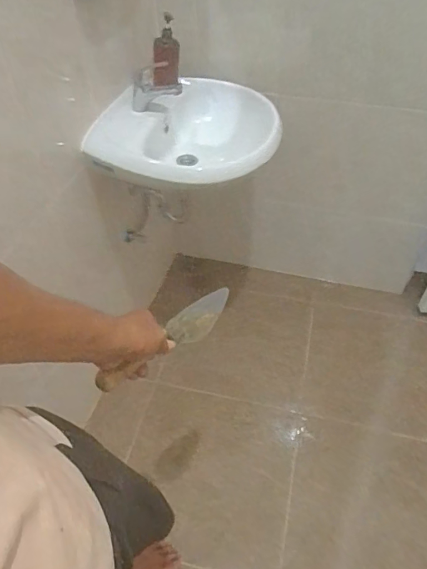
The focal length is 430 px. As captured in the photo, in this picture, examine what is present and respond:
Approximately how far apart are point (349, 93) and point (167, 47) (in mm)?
606

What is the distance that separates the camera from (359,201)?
63.77 inches

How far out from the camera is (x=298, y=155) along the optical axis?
1552 millimetres

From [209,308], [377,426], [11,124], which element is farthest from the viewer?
[377,426]

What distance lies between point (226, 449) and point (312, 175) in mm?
988

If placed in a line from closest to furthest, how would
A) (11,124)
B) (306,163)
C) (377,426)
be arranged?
(11,124)
(377,426)
(306,163)

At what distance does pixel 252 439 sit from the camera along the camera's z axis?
1.380 metres

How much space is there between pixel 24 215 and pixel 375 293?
4.708 feet

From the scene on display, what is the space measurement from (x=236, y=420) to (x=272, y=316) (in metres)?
0.467

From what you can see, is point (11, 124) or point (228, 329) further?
point (228, 329)

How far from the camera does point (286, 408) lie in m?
1.455

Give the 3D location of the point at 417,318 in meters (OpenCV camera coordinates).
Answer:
(0.800, 0.134, 1.703)

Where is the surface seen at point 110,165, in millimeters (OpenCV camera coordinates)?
(-242, -281, 1026)

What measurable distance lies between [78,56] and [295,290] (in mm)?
1160

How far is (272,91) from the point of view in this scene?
1.406 meters

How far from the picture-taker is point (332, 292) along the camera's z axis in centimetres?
184.8

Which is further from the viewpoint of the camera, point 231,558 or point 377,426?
point 377,426

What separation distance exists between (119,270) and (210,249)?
0.420m

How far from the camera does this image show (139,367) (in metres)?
0.622

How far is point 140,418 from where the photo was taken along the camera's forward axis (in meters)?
1.425

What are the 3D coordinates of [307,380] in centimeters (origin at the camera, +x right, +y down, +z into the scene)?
(33.2, 34.0, 153.0)

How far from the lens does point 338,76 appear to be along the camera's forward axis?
4.487 feet

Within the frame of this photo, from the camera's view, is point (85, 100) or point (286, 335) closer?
point (85, 100)
